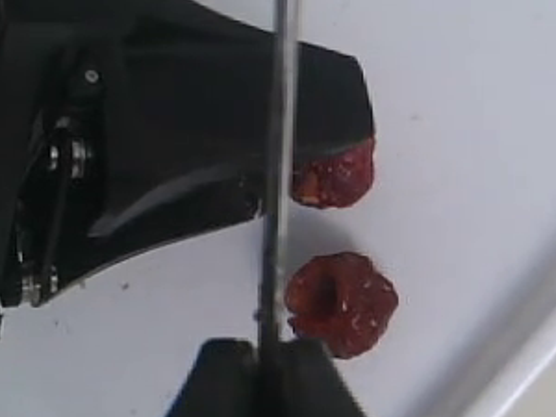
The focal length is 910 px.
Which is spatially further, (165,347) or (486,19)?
(165,347)

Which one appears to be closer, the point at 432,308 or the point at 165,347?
the point at 432,308

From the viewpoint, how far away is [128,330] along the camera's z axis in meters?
0.286

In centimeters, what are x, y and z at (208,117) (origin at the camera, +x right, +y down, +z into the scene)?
(-1.4, -1.9, 18.5)

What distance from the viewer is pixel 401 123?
0.840ft

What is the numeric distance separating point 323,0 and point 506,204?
0.089 meters

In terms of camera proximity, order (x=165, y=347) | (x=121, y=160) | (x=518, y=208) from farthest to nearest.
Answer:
1. (x=165, y=347)
2. (x=518, y=208)
3. (x=121, y=160)

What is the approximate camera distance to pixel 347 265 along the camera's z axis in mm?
236

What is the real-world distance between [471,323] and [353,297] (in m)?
0.030

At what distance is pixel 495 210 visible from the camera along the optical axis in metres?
0.237

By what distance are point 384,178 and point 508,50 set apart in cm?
4.8

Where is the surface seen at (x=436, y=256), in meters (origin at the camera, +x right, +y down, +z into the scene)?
(0.041, 0.013, 0.241)

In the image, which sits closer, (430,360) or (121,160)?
(121,160)

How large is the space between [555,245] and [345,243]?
5.7 cm

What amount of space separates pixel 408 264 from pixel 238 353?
0.139m

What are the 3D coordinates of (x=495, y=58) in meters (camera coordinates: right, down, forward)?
(0.059, -0.041, 0.247)

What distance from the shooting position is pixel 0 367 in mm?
307

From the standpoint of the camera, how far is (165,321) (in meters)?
0.279

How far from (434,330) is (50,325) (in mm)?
132

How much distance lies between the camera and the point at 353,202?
0.248 metres

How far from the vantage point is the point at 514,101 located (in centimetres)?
24.2

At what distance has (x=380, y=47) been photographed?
0.265 metres

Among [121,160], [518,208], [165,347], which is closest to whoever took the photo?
[121,160]
